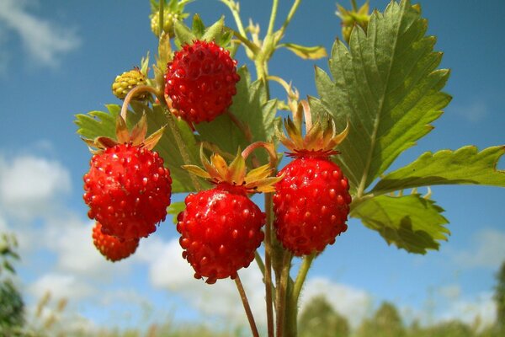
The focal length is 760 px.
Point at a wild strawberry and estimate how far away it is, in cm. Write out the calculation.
Location: (310, 191)
Opposite edges: (307, 105), (307, 254)
Apparent span = 254 - 105 = 149 px
Actual span: about 2.1 cm
Depth = focal length * actual span / apparent span = 760 * 2.1 / 149 = 10.7 cm
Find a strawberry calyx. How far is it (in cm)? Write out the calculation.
Location: (235, 174)
Opposite edges: (183, 165), (277, 182)
Apparent span = sqrt((277 - 183)^2 + (182 - 165)^2) = 96 px
Actual span: about 1.4 cm
Depth = focal length * actual span / apparent span = 760 * 1.4 / 96 = 11.1 cm
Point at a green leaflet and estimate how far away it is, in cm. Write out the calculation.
Location: (154, 124)
Opposite edges: (77, 115), (198, 163)
Apparent span = sqrt((198 - 77)^2 + (163 - 115)^2) = 130 px
Actual span: about 2.3 cm
Depth = focal length * actual span / apparent span = 760 * 2.3 / 130 = 13.4 cm
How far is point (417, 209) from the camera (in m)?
0.144
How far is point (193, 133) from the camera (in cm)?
12.6
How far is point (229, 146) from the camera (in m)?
0.128
